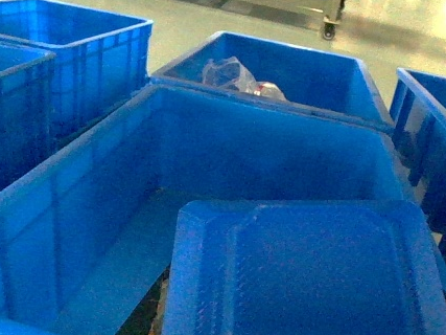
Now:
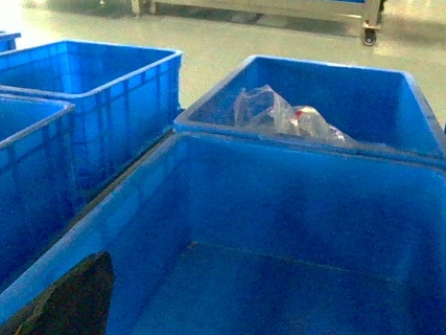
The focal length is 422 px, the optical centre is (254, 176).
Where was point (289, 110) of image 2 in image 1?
[253, 82]
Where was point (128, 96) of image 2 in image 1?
[102, 55]
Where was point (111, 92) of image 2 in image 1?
[87, 48]
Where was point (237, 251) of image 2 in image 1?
[201, 198]
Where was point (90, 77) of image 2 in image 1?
[58, 37]
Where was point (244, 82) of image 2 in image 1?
[212, 53]
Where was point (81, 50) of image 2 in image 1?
[51, 10]
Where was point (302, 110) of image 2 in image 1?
[264, 85]
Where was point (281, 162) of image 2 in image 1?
[246, 117]
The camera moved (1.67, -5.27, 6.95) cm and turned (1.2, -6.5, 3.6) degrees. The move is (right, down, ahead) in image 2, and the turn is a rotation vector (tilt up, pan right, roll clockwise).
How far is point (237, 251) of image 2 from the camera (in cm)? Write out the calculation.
Same point in image 1: (201, 198)
Lens distortion: small
Without the rotation = (201, 198) rotated by (-1.2, 6.5, -3.6) degrees = (251, 208)
Shift in y = 208 - 251 = -43 px
Pixels from centre = 208 - 176 = 32 px
Depth = (focal length * move down - pixels from centre * move ahead) / shift = (422 * (-5.27) - 32 * 6.95) / (-43) = (-2223.94 - 222.4) / (-43) = -2446.34 / (-43) = 56.9 cm
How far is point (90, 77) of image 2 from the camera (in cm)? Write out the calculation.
Same point in image 1: (58, 37)
Lens distortion: small
Without the rotation = (58, 37) rotated by (-1.2, 6.5, -3.6) degrees = (107, 63)
Shift in x = 107 - 90 = 17 px
Pixels from centre = 107 - 254 = -147 px
Depth = (focal length * move right - pixels from centre * move ahead) / shift = (422 * 1.67 - (-147) * 6.95) / 17 = (704.74 - (-1021.65)) / 17 = 1726.39 / 17 = 101.6 cm
